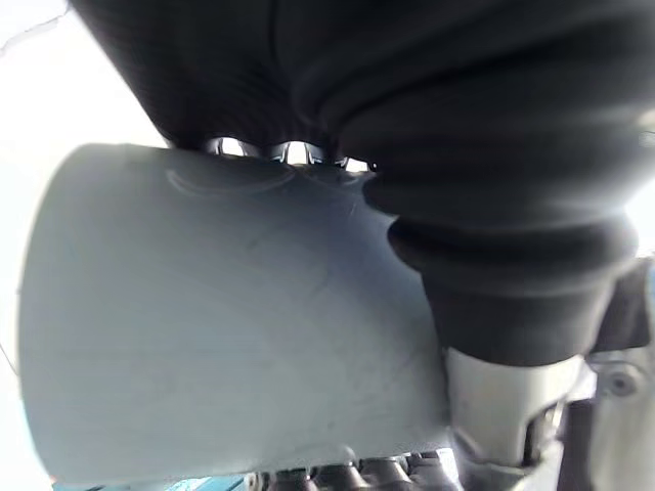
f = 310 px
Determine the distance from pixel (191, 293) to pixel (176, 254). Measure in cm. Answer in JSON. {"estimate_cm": 1.0}
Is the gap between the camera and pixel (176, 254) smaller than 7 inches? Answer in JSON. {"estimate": true}
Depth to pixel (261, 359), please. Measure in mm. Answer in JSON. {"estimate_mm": 73}
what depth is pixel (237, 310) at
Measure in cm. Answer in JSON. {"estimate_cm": 7.4}
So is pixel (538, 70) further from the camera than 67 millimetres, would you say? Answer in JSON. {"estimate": false}
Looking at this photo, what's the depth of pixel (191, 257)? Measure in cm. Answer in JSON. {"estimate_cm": 7.5}
